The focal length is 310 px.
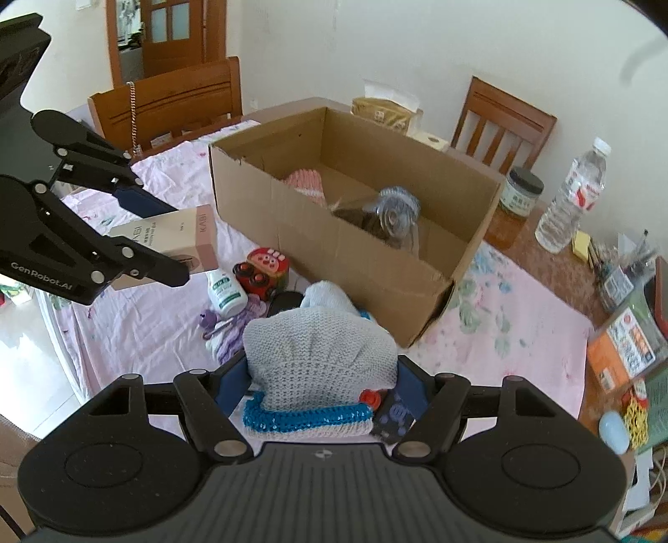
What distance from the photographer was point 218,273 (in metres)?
0.302

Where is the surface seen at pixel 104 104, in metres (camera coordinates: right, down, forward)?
(-0.459, -0.383, 0.446)

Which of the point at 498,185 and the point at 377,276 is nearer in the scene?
the point at 377,276

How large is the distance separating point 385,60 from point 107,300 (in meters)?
1.476

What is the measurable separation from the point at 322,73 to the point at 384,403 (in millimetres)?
1709

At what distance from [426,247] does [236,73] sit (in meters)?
0.649

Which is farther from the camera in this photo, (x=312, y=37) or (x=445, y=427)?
(x=312, y=37)

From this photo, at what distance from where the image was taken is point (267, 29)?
1372 mm

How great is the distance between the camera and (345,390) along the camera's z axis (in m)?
0.120

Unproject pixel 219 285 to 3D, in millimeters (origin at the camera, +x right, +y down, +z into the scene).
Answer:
(-101, -1, 291)

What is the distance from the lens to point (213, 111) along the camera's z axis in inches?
26.10

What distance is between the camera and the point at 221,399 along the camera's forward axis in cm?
9.7

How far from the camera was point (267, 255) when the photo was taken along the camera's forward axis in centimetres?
31.3

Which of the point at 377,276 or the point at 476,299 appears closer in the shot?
the point at 377,276

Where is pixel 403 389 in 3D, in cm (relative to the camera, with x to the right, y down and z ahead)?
(3.2, 4.1, 11.7)

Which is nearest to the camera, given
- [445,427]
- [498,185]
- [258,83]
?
[445,427]

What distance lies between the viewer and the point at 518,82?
0.842 m

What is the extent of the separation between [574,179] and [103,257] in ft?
1.848

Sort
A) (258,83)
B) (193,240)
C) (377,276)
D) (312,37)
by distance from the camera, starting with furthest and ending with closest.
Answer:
(258,83), (312,37), (377,276), (193,240)

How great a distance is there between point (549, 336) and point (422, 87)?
49.83 inches

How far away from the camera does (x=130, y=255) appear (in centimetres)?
12.8

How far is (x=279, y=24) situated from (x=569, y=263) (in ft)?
6.079

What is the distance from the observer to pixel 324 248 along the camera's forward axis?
27.4 cm
